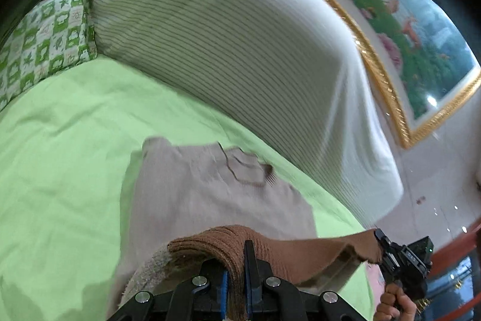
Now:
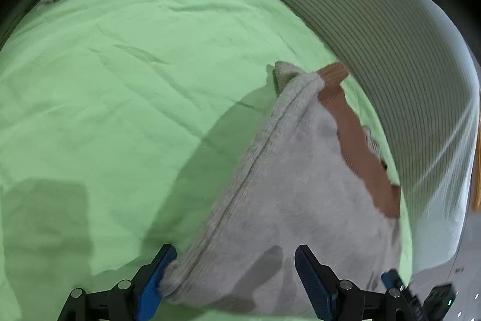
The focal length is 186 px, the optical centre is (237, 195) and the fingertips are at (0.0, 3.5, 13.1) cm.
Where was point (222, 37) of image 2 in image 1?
[88, 148]
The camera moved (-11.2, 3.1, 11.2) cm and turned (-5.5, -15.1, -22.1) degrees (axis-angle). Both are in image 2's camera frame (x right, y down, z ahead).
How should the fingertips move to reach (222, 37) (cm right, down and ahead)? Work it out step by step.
Match in image 1: (88, 148)
Lens distortion: too large to triangulate
Depth by eye ~ 16.0 cm
Right of the camera ~ -1.9 cm
Down from the camera ~ -18.7 cm
From the fingertips = (right, down, depth) - fingertips = (-1.9, -18.7, 16.0) - (0.0, 3.5, 13.1) = (-1.9, -22.2, 2.9) cm
If I closed now, would that point be between the fingertips? no
